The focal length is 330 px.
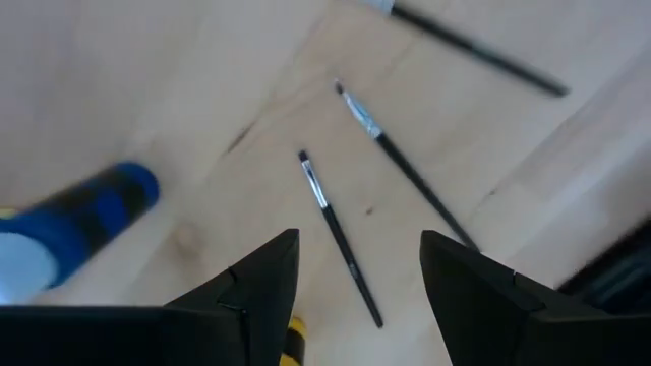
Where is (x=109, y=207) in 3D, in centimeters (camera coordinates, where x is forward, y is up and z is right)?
(15.7, -1.0, -10.6)

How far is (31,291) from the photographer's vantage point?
11.9 centimetres

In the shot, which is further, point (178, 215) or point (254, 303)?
point (178, 215)

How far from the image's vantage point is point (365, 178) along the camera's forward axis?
19.7cm

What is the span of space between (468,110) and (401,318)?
0.496 feet

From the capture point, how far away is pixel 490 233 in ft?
0.694

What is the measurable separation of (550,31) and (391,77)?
3.30 inches

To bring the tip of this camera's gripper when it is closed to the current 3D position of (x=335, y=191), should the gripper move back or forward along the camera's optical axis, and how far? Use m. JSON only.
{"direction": "forward", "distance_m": 0.091}

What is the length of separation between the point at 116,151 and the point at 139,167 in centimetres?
1.6

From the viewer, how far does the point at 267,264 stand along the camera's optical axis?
0.252 feet

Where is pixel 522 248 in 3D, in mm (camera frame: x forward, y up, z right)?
(216, -41, 128)

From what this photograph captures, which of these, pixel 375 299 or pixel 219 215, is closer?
pixel 219 215

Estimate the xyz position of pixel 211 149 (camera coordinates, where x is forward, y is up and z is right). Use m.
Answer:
(0.191, 0.021, -0.068)

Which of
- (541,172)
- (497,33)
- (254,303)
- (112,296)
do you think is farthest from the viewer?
(112,296)

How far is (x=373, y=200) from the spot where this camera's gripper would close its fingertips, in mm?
95

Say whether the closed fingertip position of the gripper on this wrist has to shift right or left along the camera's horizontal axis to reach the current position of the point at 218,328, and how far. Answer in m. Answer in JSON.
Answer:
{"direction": "left", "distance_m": 0.026}

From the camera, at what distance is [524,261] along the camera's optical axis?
220 millimetres

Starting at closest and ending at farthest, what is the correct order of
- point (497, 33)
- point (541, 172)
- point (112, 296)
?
point (497, 33), point (541, 172), point (112, 296)

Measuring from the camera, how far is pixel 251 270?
0.241 ft

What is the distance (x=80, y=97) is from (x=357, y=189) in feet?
0.538

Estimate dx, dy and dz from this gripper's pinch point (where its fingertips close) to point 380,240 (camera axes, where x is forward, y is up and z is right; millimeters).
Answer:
(104, -16, 24)

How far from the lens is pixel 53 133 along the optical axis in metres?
0.188

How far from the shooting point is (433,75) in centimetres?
17.5

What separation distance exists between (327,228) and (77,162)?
0.155 meters

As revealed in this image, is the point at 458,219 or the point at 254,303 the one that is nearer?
the point at 254,303

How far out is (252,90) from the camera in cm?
17.9

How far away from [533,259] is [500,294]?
0.189 meters
